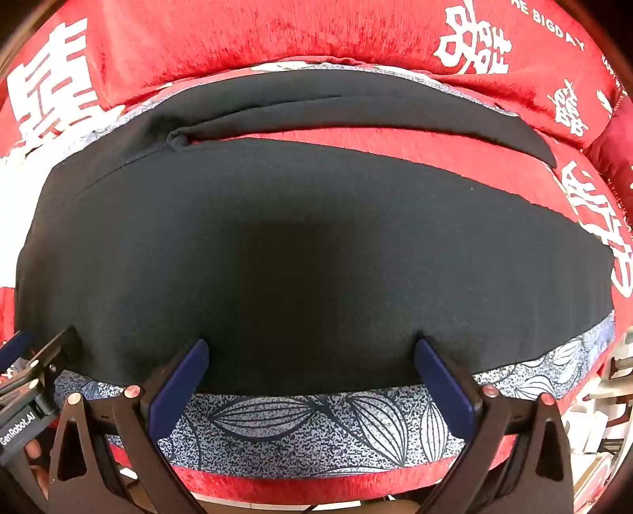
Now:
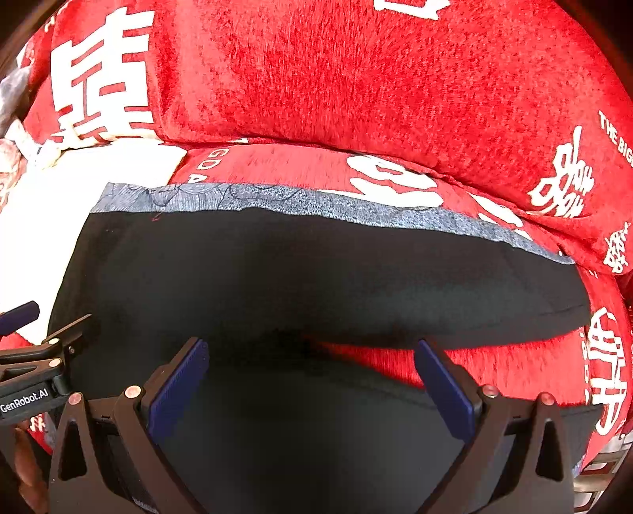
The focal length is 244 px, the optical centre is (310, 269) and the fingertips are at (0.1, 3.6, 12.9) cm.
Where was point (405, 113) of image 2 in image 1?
[284, 15]
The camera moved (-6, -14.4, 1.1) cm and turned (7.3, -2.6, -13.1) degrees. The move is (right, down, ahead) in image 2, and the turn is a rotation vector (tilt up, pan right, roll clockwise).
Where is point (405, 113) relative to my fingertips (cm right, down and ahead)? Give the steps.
Same point in image 1: (284, 15)
Lens distortion: too large to triangulate
Estimated depth ~ 22.9 cm
Right of the camera ~ 11.2 cm
Down from the camera ~ -18.5 cm
From the fingertips = (right, down, depth) - fingertips = (11.2, -18.5, 22.9) - (0.1, 3.6, 12.9) = (11.1, -22.1, 10.0) cm
Between the fingers? no
